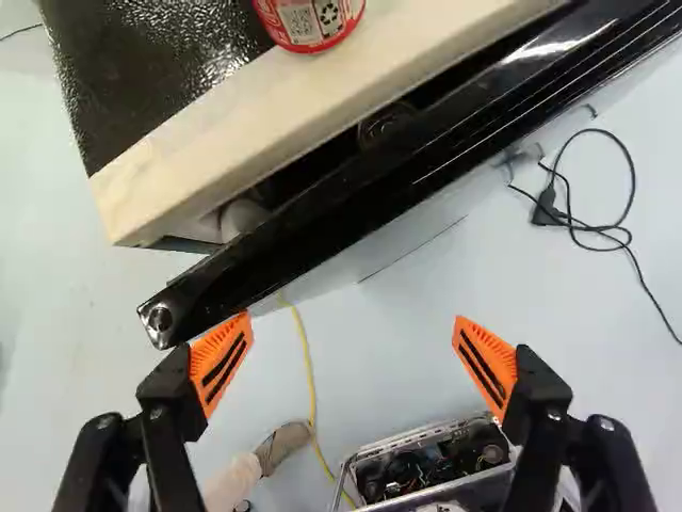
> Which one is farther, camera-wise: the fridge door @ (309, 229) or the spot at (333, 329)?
the spot at (333, 329)
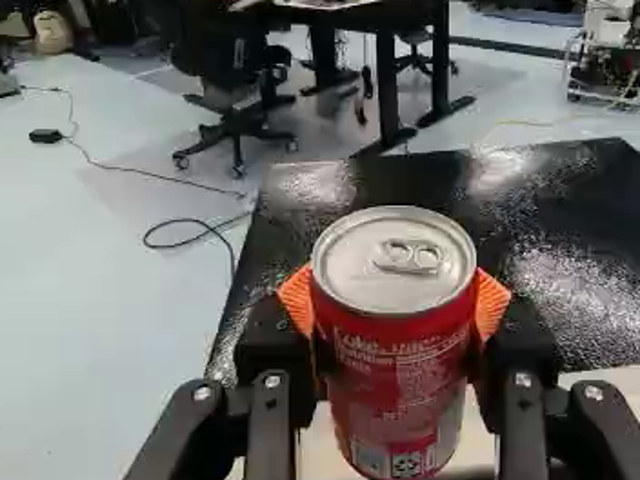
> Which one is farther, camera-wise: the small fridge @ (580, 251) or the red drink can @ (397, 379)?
the small fridge
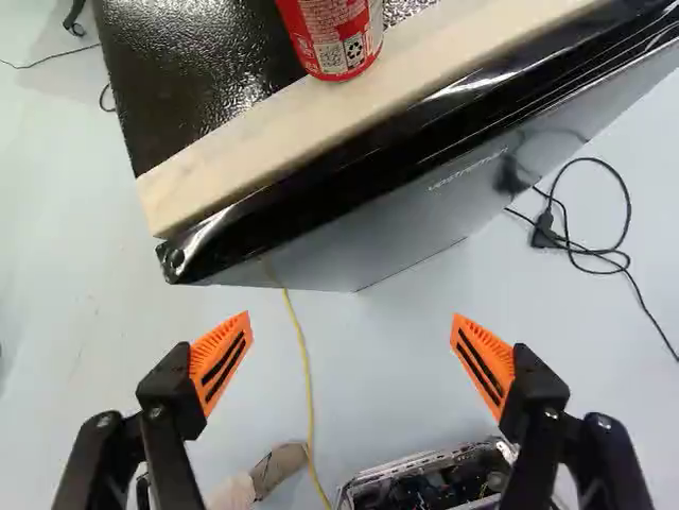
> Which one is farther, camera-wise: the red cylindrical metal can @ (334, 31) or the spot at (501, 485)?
the spot at (501, 485)
